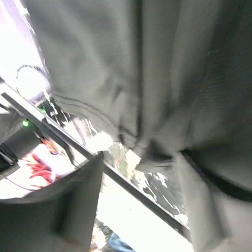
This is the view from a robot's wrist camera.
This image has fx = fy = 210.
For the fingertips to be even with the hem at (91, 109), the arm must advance 6.2 cm.
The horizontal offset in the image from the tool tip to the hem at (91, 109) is 4.8 cm left.
